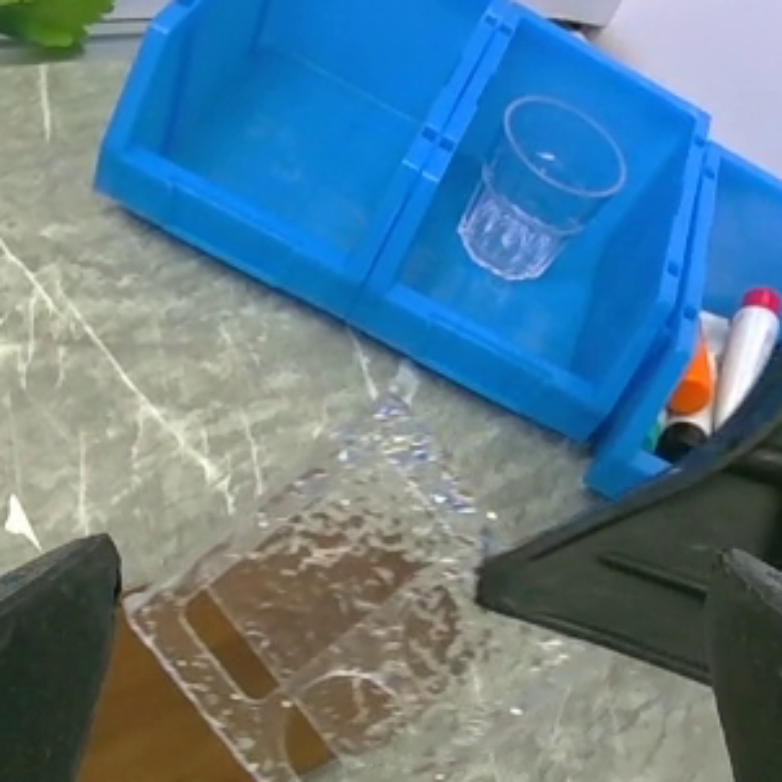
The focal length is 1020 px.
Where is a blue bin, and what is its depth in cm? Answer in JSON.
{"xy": [288, 99], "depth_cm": 67.8}
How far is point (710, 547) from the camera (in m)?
0.276
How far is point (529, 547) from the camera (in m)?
0.281
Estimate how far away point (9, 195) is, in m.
0.548
